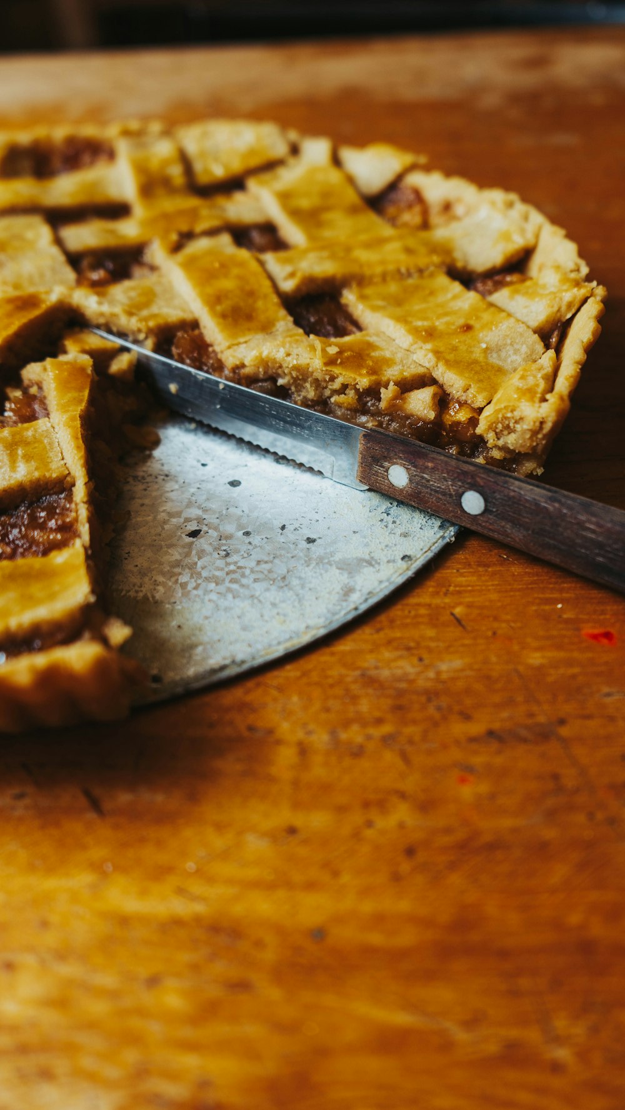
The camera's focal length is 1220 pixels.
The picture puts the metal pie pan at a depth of 46.9 cm.
